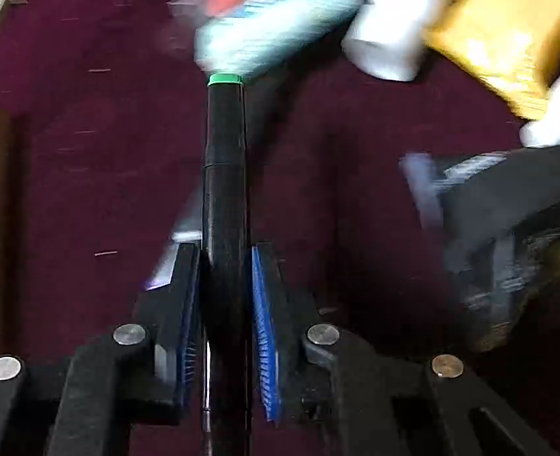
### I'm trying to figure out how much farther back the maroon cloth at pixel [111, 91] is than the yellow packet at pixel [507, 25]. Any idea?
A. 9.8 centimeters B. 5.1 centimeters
A

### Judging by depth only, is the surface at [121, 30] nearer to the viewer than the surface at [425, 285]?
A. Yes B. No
B

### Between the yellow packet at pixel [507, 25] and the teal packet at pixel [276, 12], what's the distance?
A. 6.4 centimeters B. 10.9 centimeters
B

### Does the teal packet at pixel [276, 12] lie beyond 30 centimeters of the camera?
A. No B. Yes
A

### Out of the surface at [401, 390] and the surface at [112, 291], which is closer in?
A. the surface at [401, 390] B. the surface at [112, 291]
A

